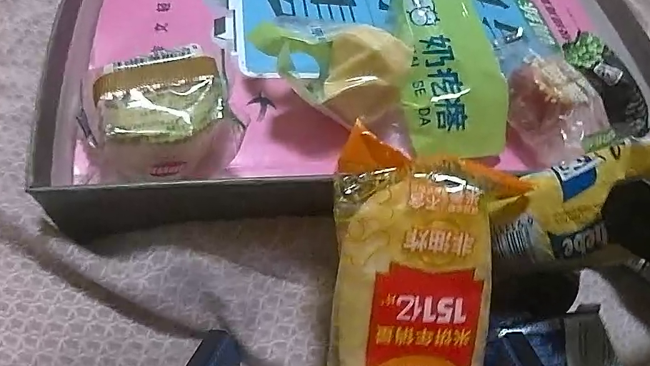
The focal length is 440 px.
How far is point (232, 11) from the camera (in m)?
0.16
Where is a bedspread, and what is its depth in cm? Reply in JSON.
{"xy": [4, 302], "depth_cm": 8.5}
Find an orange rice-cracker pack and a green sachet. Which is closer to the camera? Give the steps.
Orange rice-cracker pack: at (413, 221), depth: about 9.4 cm
Green sachet: at (456, 95), depth: about 15.1 cm
Comparison: 9.4 < 15.1
Answer: orange rice-cracker pack
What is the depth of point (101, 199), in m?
0.09
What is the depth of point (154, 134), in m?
0.10
